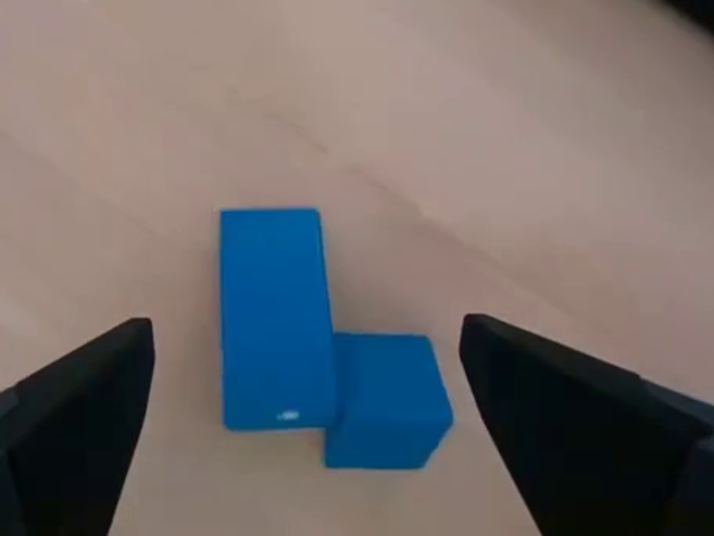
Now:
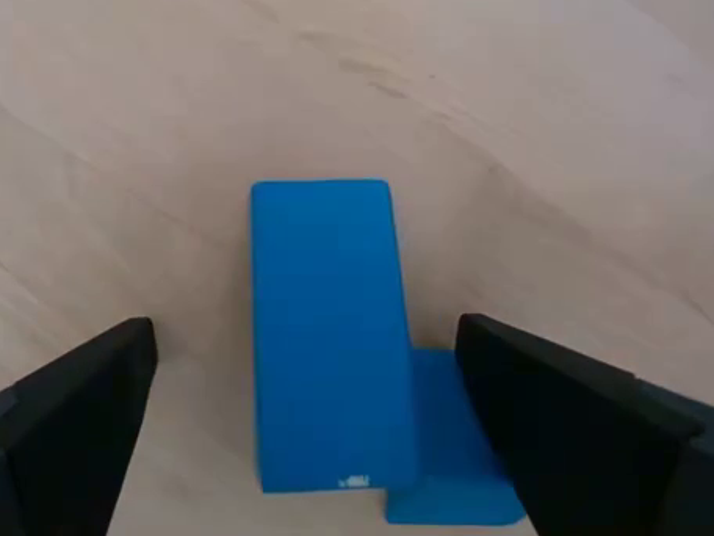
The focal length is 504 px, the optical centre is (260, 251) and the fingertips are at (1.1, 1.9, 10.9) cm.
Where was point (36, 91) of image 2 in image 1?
[68, 151]
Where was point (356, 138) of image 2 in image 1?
[299, 181]
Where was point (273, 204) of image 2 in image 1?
[236, 225]
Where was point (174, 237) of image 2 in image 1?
[164, 251]
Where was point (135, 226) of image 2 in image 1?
[135, 244]
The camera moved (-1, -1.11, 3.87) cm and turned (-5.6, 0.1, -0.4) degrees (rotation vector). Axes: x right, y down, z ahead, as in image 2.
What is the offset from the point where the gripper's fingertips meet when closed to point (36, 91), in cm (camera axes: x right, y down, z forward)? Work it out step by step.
In image 1: (68, 151)
Lens distortion: small
Corrected for the turn = (68, 151) rotated by (5.6, -0.1, 0.4) degrees = (63, 97)
Parallax in x = 63 - 36 = 27 px
Pixels from centre = 63 - 260 = -197 px
Depth = (focal length * move right - pixels from centre * move ahead) / parallax = (504 * (-1) - (-197) * 3.87) / 27 = (-504 - (-762.39)) / 27 = 258.39 / 27 = 9.6 cm
Right of the camera = (x - centre x) * depth / focal length = (36 - 260) * 9.6 / 504 = -4.3 cm
Down from the camera = (y - centre y) * depth / focal length = (91 - 251) * 9.6 / 504 = -3.0 cm
From the fingertips = (right, down, depth) - fingertips = (-4.3, -3.0, 9.6) - (1.1, 1.9, 10.9) = (-5.4, -4.9, -1.3) cm
Between the fingers? no
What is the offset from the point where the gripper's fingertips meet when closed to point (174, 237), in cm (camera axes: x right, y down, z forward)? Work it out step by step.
In image 1: (164, 251)
Lens distortion: small
Corrected for the turn = (164, 251) rotated by (5.6, -0.1, 0.4) degrees = (163, 201)
Parallax in y = 201 - 237 = -36 px
Pixels from centre = 201 - 251 = -50 px
Depth = (focal length * move down - pixels from centre * move ahead) / parallax = (504 * (-1.11) - (-50) * 3.87) / (-36) = (-559.44 - (-193.5)) / (-36) = -365.94 / (-36) = 10.2 cm
Right of the camera = (x - centre x) * depth / focal length = (174 - 260) * 10.2 / 504 = -1.7 cm
Down from the camera = (y - centre y) * depth / focal length = (237 - 251) * 10.2 / 504 = -0.3 cm
From the fingertips = (right, down, depth) - fingertips = (-1.7, -0.3, 10.2) - (1.1, 1.9, 10.9) = (-2.8, -2.2, -0.7) cm
Between the fingers? no
